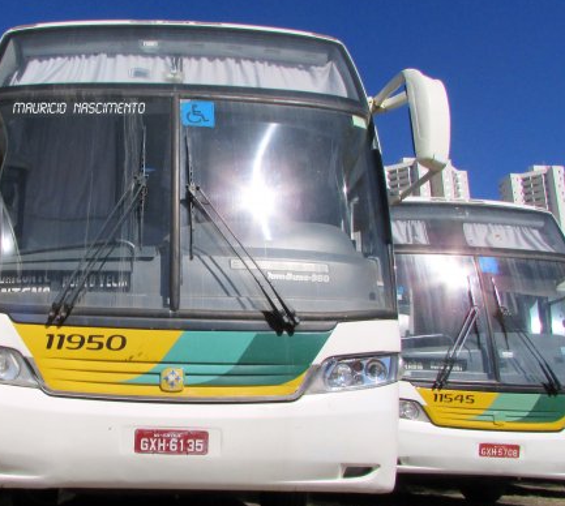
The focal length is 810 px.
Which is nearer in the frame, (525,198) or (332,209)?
(332,209)

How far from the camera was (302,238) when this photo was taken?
4879 mm

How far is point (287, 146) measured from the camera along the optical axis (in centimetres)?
513

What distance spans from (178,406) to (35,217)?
1.48 m

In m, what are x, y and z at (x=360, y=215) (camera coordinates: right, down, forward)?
(0.50, -0.24, 5.23)

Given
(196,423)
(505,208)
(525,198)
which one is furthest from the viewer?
(525,198)

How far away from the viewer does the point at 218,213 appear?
478 cm

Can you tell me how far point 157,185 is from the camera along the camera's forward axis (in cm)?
480

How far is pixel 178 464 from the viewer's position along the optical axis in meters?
4.23

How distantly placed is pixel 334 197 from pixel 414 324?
10.9ft

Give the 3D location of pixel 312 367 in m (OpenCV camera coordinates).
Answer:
(0.17, 0.63, 4.47)

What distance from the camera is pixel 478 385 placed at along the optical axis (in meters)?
7.61

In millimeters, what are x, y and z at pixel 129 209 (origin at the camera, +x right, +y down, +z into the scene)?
(-893, -256, 4713)

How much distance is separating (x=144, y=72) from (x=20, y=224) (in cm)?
127

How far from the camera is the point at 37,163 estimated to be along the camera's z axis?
494cm

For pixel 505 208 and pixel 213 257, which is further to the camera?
pixel 505 208

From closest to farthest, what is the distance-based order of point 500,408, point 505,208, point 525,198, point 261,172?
point 261,172
point 500,408
point 505,208
point 525,198

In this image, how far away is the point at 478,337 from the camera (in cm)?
800

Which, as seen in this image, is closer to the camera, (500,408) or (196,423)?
(196,423)

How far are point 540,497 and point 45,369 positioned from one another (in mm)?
7549

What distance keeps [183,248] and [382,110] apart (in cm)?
181

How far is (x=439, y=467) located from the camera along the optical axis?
23.9ft

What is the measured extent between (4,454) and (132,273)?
1.18 m
